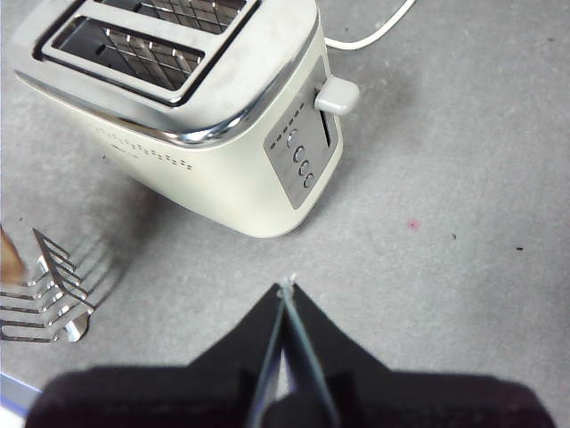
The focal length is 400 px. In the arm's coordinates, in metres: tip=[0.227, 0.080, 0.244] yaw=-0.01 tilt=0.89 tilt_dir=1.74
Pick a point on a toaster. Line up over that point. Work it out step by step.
Toaster: pixel (215, 100)
Spot straight below the gripper: (349, 377)
Offset right in the image ≈ -0.060 m
Offset up in the image ≈ 0.142 m
Image right, in the arm's axes = (cos(yaw), sin(yaw)) = (cos(-0.01), sin(-0.01)) = (1.000, -0.010)
Image up, in the arm's axes = (-sin(yaw), cos(yaw)) = (0.010, 1.000)
Move = offset right × image right + offset up × image up = -0.060 × (1.000, -0.010) + 0.142 × (0.010, 1.000) = (-0.059, 0.143) m
Goal = tip + move = (0.227, 0.080) + (-0.059, 0.143) = (0.168, 0.223) m
Distance to move = √((-0.059)² + 0.143²) = 0.155 m
Lined up before the move (within 0.02 m)? 0.155 ≥ 0.02, so no
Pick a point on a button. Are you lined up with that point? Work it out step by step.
Button: pixel (299, 153)
Spot straight below the gripper: (349, 377)
Offset right in the image ≈ -0.021 m
Offset up in the image ≈ 0.152 m
Image right, in the arm's axes = (cos(yaw), sin(yaw)) = (cos(-0.01), sin(-0.01)) = (1.000, -0.010)
Image up, in the arm's axes = (-sin(yaw), cos(yaw)) = (0.010, 1.000)
Move = offset right × image right + offset up × image up = -0.021 × (1.000, -0.010) + 0.152 × (0.010, 1.000) = (-0.019, 0.152) m
Goal = tip + move = (0.227, 0.080) + (-0.019, 0.152) = (0.208, 0.232) m
Distance to move = √((-0.019)² + 0.152²) = 0.153 m
Lined up (within 0.02 m)? 0.153 ≥ 0.02, so no
